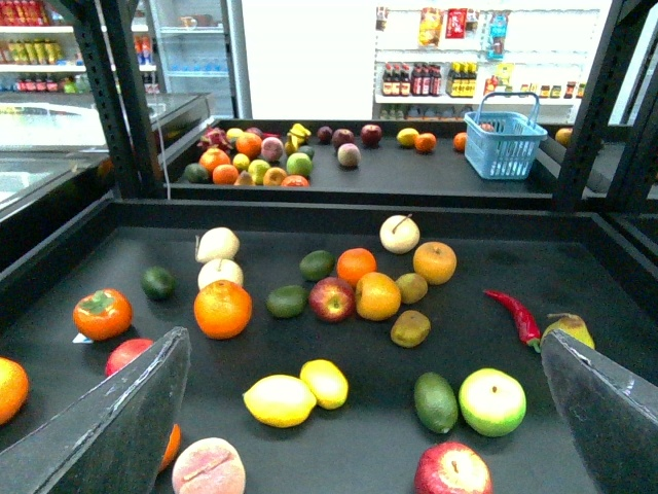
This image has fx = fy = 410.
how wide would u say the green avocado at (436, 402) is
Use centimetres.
Something like 6 centimetres.
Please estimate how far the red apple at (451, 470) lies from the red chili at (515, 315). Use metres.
0.37 metres or so.
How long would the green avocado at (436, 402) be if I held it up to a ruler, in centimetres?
My estimate is 8 centimetres.
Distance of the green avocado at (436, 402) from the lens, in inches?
It's roughly 21 inches from the lens.
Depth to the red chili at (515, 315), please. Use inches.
Looks like 29 inches.
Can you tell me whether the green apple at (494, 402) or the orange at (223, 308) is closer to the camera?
That would be the green apple.
